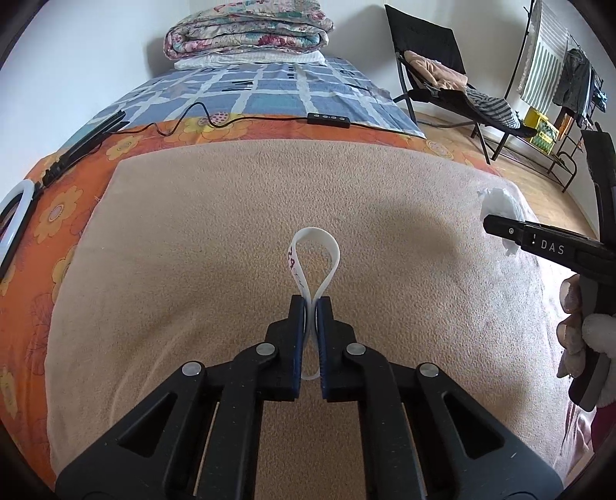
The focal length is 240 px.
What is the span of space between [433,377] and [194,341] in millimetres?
126

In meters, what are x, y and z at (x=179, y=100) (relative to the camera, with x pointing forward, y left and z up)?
(0.441, 0.315, 0.347)

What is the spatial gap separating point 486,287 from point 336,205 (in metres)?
0.159

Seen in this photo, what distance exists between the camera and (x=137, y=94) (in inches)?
21.59

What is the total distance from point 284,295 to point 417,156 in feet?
0.791

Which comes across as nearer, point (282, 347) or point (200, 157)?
point (282, 347)

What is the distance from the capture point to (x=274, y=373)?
69 mm

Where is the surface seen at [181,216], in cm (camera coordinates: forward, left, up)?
(17.6, 10.6, 2.2)

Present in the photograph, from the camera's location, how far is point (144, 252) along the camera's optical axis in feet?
0.498

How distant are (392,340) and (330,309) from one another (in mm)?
64

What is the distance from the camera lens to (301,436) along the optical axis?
0.315 ft

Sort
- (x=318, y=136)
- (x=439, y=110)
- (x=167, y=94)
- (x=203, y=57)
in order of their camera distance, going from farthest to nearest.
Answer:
1. (x=439, y=110)
2. (x=203, y=57)
3. (x=167, y=94)
4. (x=318, y=136)

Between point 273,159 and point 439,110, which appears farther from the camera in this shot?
point 439,110

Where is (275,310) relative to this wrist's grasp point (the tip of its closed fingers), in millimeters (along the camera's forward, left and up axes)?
(10, 20, -7)

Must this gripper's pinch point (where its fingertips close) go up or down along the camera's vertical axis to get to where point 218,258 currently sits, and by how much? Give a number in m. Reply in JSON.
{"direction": "up", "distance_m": 0.023}

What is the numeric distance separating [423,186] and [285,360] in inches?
9.39

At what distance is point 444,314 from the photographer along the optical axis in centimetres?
15.1

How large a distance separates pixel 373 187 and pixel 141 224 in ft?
0.718

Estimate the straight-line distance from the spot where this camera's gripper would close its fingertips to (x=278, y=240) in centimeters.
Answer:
6.0

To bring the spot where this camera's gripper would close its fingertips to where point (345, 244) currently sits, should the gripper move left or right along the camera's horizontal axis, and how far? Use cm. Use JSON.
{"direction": "right", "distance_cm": 2.8}

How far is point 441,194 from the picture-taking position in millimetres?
236

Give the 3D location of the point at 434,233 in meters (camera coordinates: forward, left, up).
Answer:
(0.199, -0.117, 0.009)

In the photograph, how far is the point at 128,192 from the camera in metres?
0.188

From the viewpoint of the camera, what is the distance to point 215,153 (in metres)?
0.227

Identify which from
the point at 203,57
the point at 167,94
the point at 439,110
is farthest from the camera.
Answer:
the point at 439,110

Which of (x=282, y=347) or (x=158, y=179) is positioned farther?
(x=158, y=179)

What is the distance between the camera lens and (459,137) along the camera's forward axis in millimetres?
1249
